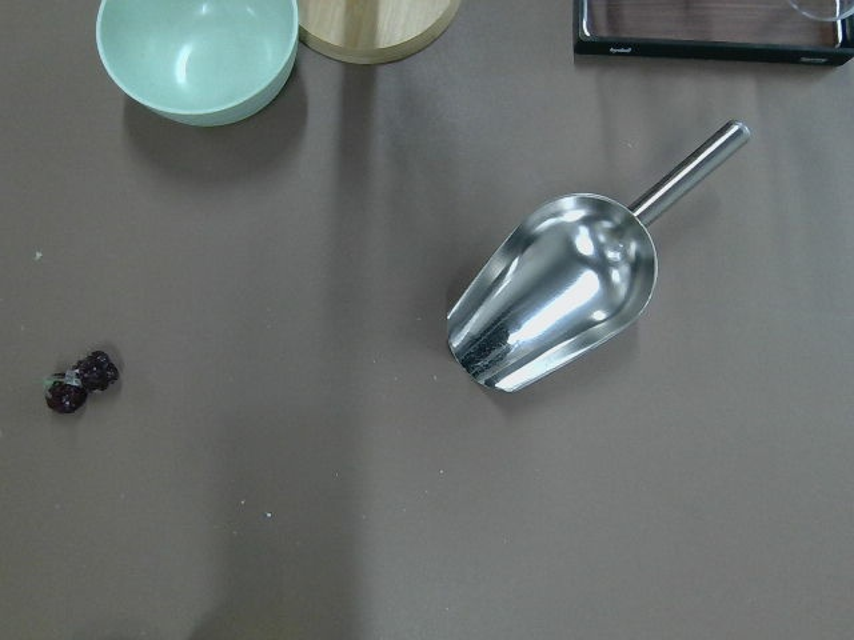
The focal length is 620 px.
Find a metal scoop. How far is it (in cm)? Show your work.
Location: (570, 279)
Endpoints: (473, 376), (723, 126)
Size in the image = sqrt((723 - 473)**2 + (376 - 126)**2) = 354 px
True size ~ 23.5 cm
Distance from the camera = focal length * true size / size in the image = 620 * 23.5 / 354 = 41.2 cm
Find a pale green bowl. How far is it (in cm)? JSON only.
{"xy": [206, 63], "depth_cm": 45.9}
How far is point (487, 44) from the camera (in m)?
0.472
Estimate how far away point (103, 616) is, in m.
0.398
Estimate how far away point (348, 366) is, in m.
0.428
